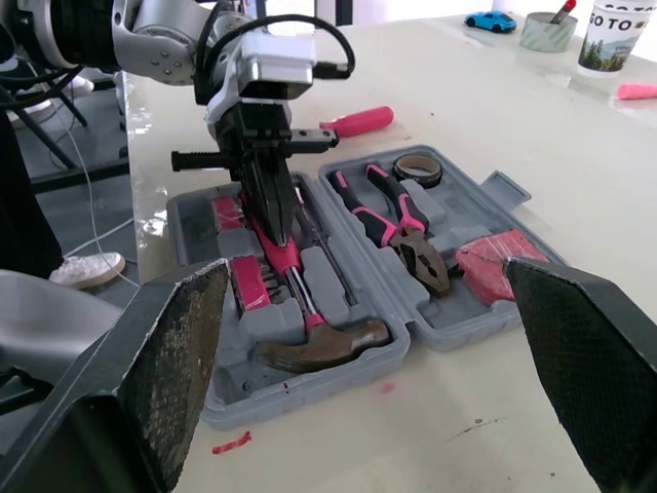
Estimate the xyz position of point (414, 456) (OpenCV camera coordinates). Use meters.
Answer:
(0.042, 0.105, 0.199)

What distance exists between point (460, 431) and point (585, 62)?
585 mm

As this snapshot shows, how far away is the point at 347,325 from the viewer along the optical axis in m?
0.245

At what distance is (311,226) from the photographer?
0.998 feet

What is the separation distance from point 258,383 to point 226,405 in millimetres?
21

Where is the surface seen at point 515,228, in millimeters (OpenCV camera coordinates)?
(137, -13, 295)

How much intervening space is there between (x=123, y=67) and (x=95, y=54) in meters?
0.020

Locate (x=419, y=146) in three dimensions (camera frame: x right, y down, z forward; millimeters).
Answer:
(84, -95, 380)

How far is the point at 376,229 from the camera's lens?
11.74 inches

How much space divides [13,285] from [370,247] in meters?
0.341

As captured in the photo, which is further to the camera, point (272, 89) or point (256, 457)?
point (272, 89)

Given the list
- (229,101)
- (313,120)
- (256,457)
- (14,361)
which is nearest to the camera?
(256,457)

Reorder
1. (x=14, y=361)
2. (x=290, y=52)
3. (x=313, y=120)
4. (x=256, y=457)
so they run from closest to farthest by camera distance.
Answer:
(x=256, y=457) → (x=290, y=52) → (x=14, y=361) → (x=313, y=120)

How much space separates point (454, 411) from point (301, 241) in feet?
0.492

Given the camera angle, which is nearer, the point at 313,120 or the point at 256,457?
the point at 256,457

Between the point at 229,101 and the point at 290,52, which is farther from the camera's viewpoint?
the point at 229,101

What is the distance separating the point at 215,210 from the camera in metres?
0.318

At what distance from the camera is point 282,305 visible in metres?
0.249

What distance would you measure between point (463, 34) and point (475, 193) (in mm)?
573

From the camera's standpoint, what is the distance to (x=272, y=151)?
288mm

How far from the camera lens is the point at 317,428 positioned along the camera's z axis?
0.686 feet

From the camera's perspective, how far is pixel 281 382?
0.687 ft

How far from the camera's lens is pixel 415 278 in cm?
26.4
